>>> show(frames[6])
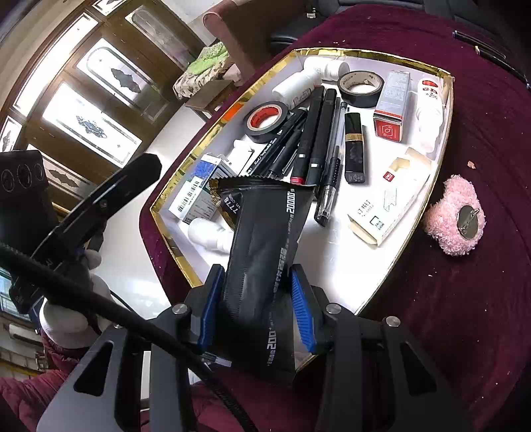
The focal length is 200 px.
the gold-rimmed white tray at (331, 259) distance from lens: 14.8 centimetres.
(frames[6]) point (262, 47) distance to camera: 97.4 centimetres.
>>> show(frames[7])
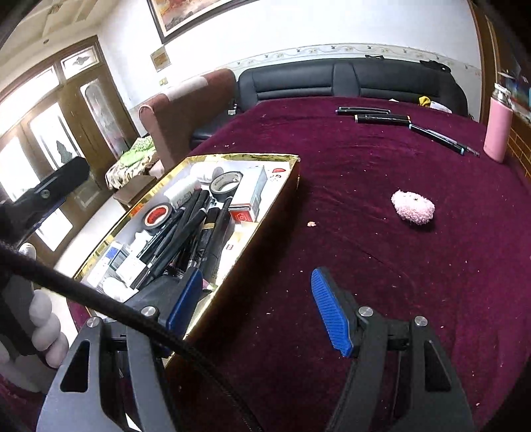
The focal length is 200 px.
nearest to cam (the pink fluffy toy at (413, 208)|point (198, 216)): The pink fluffy toy at (413, 208).
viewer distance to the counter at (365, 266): 17.7 centimetres.
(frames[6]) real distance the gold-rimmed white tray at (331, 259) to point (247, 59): 134.9 centimetres.
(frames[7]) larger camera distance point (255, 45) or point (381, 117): Point (255, 45).
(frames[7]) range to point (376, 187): 24.5 centimetres.
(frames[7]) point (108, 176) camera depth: 203.1 centimetres.
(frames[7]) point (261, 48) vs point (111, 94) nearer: Point (261, 48).
